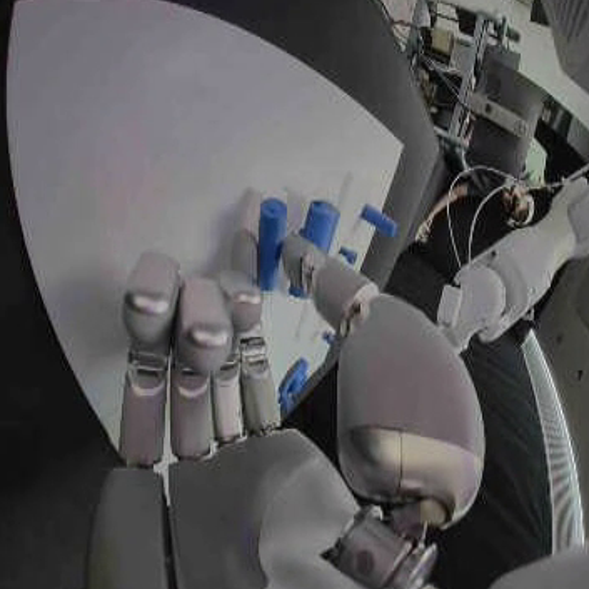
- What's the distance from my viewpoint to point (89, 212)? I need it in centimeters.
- 6.4 centimeters
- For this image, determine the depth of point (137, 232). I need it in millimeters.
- 85 millimeters
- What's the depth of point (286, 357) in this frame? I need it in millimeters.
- 293 millimeters
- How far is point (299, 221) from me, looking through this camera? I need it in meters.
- 0.174 meters
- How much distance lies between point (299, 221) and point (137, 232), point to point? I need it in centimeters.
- 11.9 centimeters
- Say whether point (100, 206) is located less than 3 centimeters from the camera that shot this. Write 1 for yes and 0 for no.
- 0
